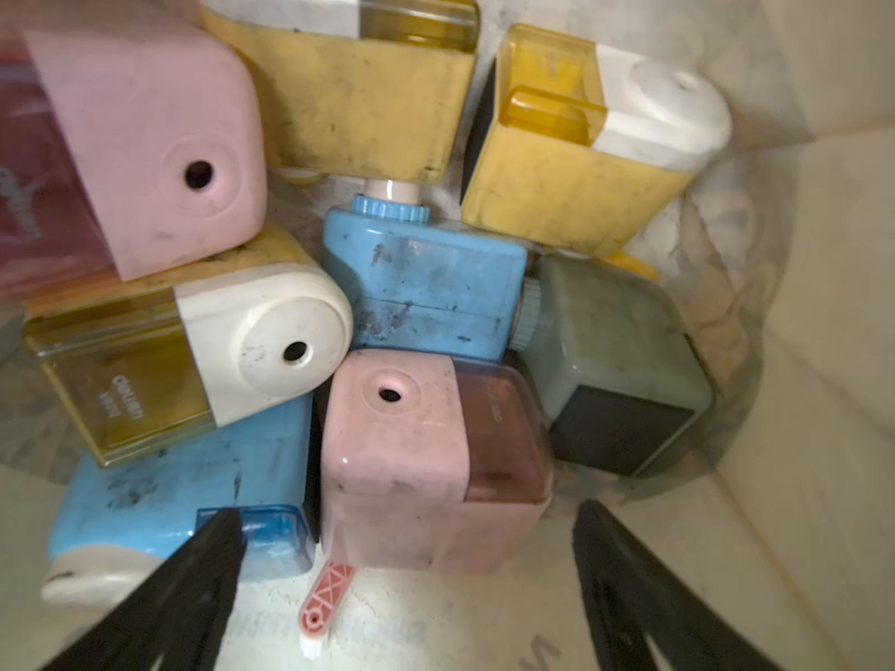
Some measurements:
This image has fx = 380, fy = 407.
1. Give the along-axis distance from the fingertip plane to the pink sharpener near (x=419, y=454).
(A) 14 centimetres
(B) 8 centimetres
(C) 4 centimetres
(D) 27 centimetres
(C) 4 centimetres
